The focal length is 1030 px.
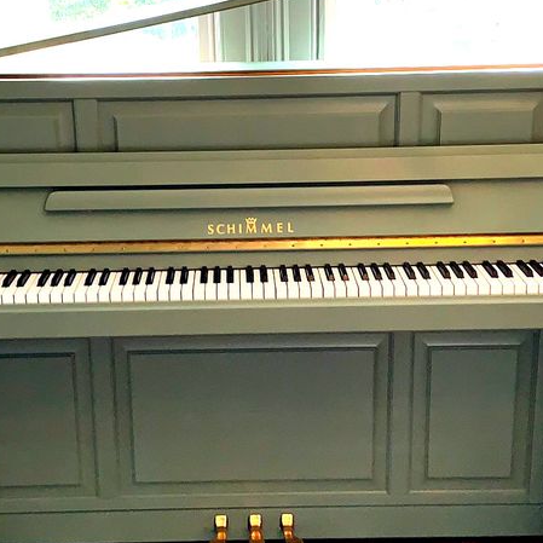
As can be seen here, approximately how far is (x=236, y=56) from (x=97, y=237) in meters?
0.91

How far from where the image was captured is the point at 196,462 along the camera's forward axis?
2640 millimetres

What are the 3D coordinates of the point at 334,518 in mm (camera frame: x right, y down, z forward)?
(164, 645, 2706)

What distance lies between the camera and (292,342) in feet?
8.34

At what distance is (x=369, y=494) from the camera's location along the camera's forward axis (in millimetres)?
2682

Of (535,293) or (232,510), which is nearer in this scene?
(535,293)

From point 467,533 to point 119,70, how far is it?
4.92 ft

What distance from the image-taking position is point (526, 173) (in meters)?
2.38

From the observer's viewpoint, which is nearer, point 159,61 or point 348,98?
point 348,98

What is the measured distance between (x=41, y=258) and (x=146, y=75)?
1.63 ft

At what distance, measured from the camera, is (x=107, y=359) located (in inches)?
100

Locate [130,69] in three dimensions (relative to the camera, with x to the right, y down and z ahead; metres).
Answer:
(-0.35, -0.51, 2.56)

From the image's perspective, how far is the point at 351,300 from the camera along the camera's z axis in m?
2.25

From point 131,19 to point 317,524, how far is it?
137cm

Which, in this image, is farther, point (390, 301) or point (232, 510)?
point (232, 510)

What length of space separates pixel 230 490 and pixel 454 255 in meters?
0.85

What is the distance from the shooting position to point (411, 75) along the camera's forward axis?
238cm

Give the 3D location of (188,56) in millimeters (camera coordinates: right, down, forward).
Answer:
(-253, -653, 3105)

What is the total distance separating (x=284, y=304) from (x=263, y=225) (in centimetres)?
22

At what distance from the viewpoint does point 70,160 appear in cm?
237

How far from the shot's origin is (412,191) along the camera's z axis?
2362mm
